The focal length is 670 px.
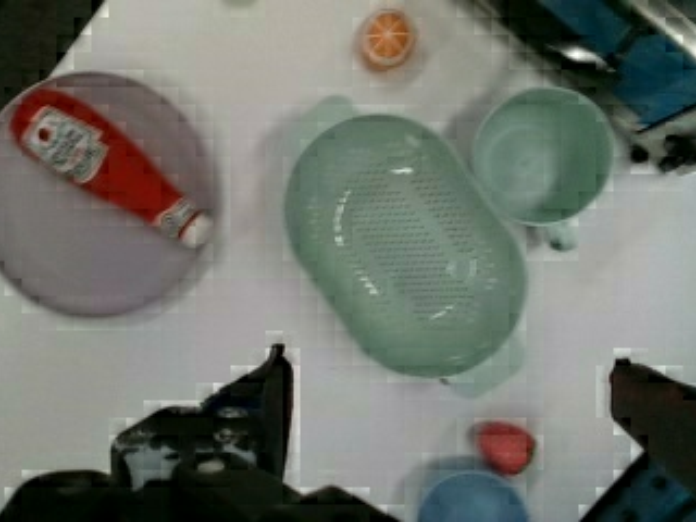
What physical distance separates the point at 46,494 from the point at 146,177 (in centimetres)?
49.9

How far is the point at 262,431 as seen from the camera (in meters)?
0.115

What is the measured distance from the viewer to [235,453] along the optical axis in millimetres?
105

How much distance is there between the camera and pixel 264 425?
0.117 meters

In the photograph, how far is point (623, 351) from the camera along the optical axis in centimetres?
63.3

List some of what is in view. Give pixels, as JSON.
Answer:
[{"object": "strainer", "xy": [403, 246]}, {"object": "round mint-green mug", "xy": [542, 153]}]

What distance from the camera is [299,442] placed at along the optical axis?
60.9cm

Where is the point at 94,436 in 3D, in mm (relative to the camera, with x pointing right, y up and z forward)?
(-236, -163, 618)

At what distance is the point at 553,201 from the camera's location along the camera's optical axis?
22.83 inches

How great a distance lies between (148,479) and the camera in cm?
10.1

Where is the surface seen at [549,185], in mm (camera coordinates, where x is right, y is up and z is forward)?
(173, 65, 586)

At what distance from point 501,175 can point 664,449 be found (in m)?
0.453

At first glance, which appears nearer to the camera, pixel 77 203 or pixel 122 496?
pixel 122 496

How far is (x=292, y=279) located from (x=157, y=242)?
12.6 centimetres

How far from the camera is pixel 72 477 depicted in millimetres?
97

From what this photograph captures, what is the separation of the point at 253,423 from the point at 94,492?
31 millimetres
